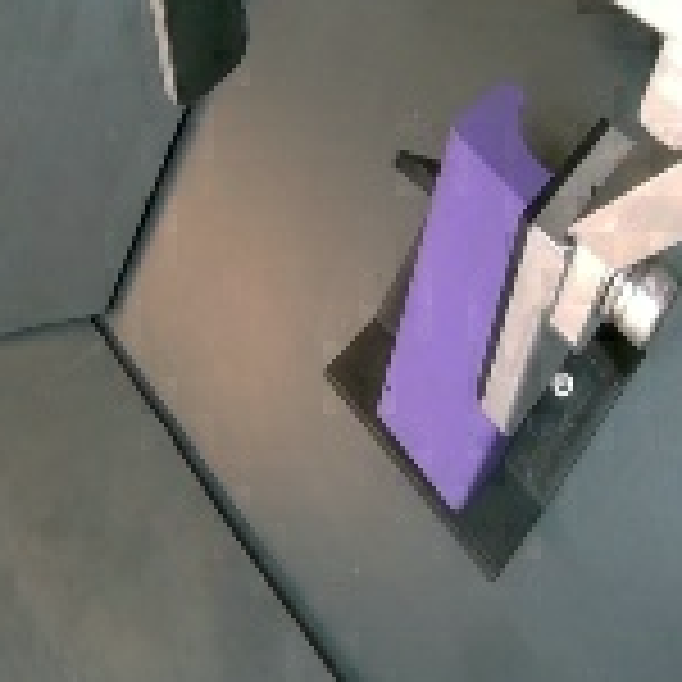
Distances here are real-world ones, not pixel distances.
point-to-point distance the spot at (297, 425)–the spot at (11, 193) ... 9 inches.
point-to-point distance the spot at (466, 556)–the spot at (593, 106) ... 7 inches.
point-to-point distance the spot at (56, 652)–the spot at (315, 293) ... 9 inches.
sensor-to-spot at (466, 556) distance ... 16 inches.
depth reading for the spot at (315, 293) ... 17 inches.
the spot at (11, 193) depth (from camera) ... 18 inches.
